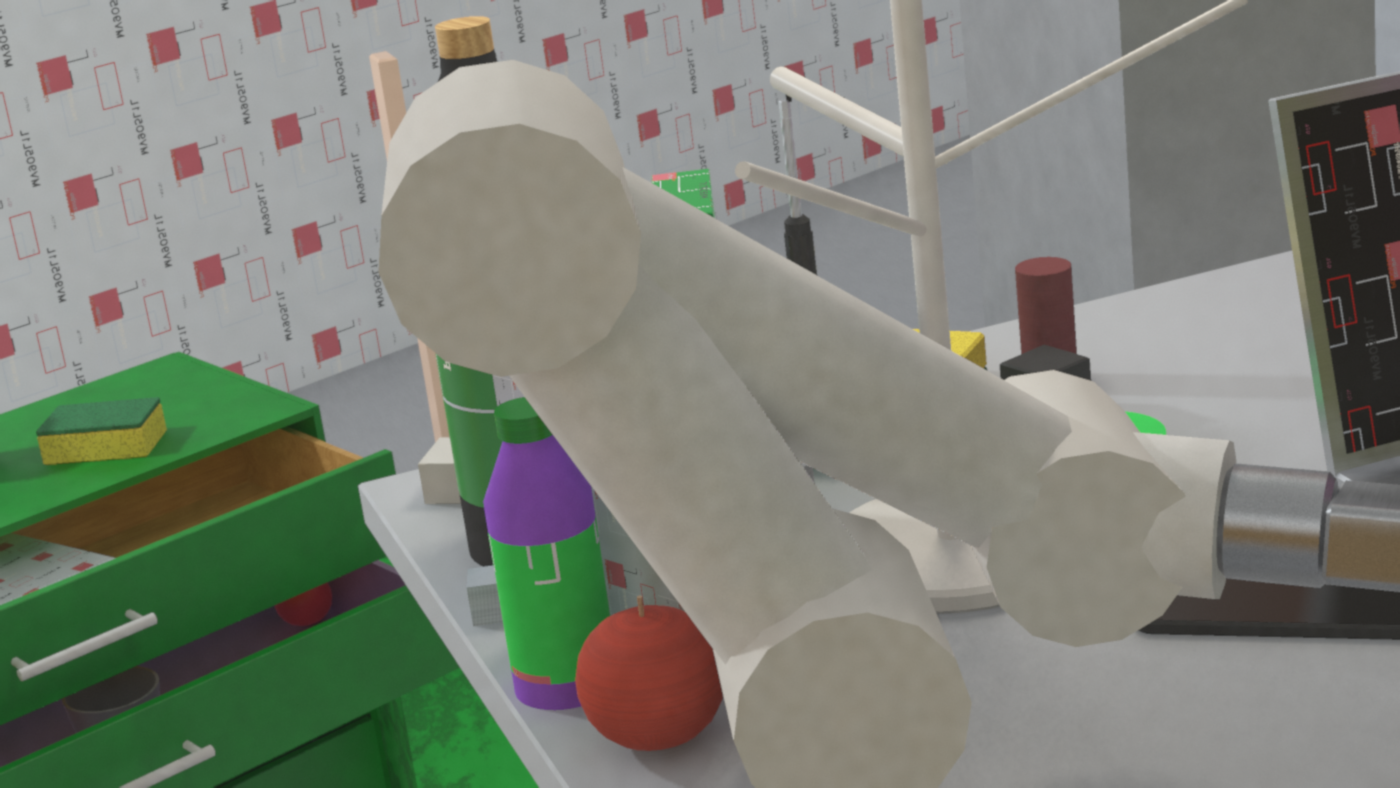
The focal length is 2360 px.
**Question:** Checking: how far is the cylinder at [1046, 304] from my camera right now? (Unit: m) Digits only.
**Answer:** 1.49

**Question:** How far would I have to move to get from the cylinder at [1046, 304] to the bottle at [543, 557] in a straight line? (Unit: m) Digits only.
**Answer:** 0.46

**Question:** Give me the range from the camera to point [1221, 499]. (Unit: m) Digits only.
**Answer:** 1.00

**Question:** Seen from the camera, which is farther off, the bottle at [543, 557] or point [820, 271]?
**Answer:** point [820, 271]

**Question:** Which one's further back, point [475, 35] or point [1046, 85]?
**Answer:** point [1046, 85]

